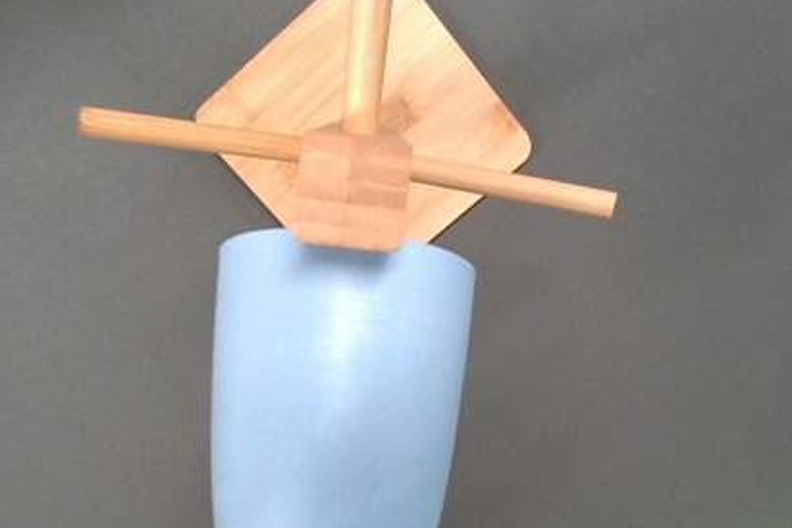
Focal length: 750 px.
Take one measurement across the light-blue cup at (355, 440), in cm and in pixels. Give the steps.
True size ~ 7.0 cm
Opposite edges: (212, 427), (452, 449)
Size in pixels = sqrt((452 - 212)**2 + (449 - 427)**2) = 241 px
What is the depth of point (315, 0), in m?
0.474
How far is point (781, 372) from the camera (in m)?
0.556
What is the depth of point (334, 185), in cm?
16.5
